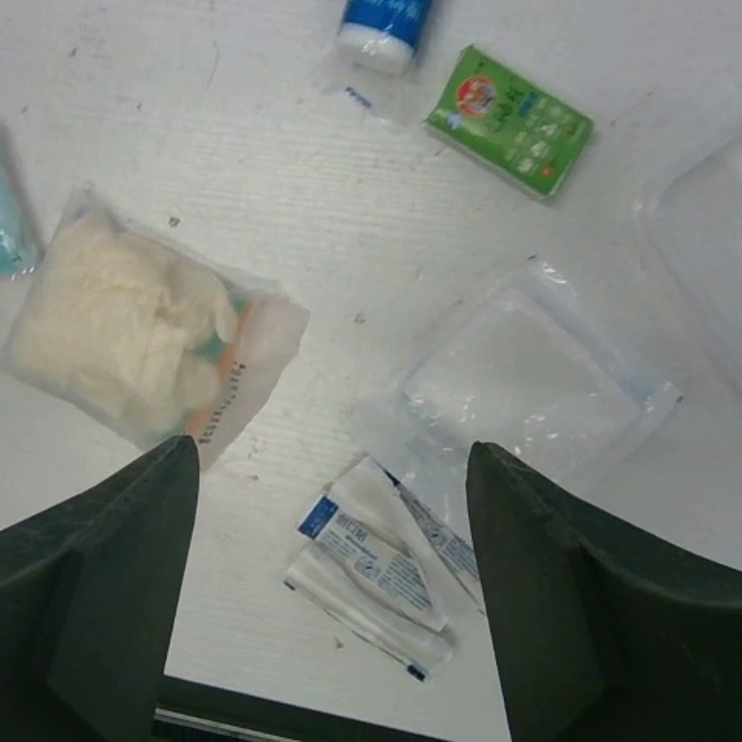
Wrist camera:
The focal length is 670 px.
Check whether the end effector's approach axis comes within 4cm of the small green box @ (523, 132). no
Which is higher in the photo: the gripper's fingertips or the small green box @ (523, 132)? the small green box @ (523, 132)
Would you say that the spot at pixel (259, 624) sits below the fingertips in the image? yes
